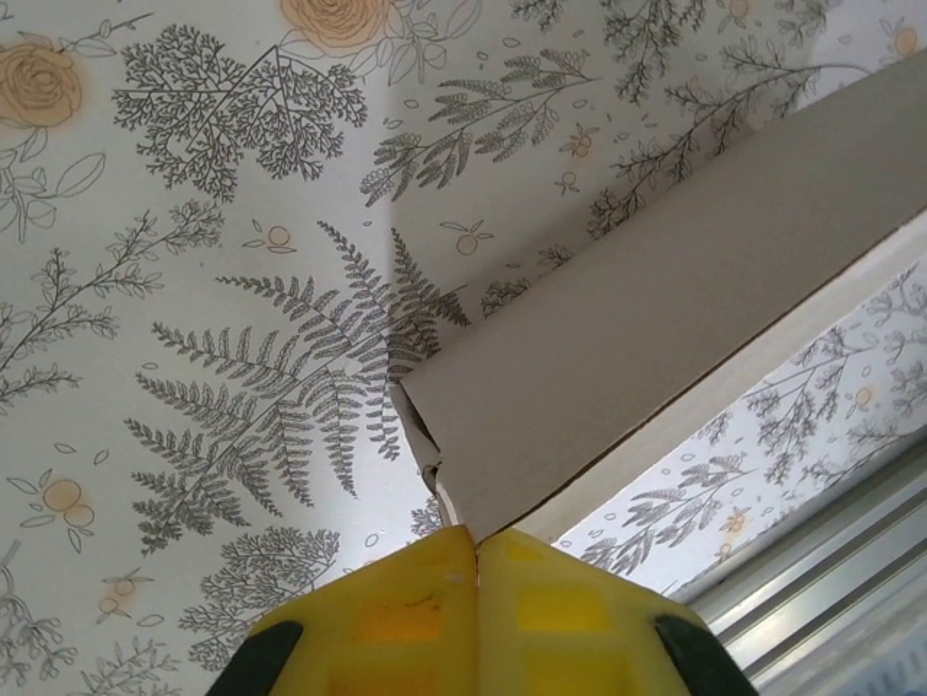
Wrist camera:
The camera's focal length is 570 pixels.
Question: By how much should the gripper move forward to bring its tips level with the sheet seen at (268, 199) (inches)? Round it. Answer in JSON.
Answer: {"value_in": 6}

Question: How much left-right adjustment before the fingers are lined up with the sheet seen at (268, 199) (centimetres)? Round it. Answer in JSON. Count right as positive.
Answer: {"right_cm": -8}

